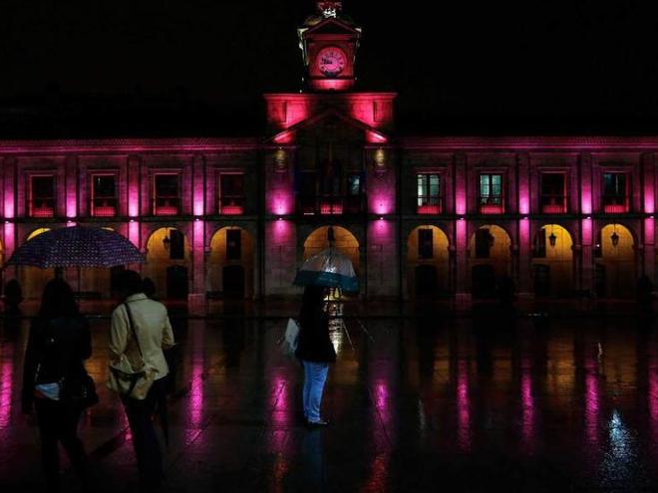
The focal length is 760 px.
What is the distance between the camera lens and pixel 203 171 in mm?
42928

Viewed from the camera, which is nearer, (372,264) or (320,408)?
(320,408)

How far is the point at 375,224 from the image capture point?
138 ft

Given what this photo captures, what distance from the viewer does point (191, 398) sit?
11.1 m

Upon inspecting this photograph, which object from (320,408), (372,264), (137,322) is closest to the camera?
(137,322)

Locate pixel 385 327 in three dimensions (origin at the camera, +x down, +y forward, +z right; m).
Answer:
(2.80, 26.28, 1.95)

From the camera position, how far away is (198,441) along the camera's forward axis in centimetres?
828

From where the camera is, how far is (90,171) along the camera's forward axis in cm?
4329

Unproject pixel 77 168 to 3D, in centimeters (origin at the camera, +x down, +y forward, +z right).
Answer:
(-444, 4332, -1438)

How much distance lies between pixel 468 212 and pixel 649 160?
1082 centimetres

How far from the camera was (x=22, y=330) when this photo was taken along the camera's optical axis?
25236 millimetres

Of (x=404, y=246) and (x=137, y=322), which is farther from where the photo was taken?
(x=404, y=246)

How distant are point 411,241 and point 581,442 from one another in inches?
1426

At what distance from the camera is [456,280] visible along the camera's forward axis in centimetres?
4238

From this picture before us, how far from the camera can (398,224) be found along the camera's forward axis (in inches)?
1656

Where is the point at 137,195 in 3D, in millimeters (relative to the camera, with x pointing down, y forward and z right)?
(-2887, 43079, -10898)

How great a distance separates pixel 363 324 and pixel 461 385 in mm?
15496

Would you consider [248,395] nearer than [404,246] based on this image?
Yes

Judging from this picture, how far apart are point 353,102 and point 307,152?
3.81 m

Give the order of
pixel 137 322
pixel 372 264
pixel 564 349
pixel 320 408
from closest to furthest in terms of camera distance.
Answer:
pixel 137 322
pixel 320 408
pixel 564 349
pixel 372 264

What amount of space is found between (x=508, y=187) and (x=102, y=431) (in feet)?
121

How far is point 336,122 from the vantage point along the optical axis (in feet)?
137

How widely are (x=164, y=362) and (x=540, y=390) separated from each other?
7.07m
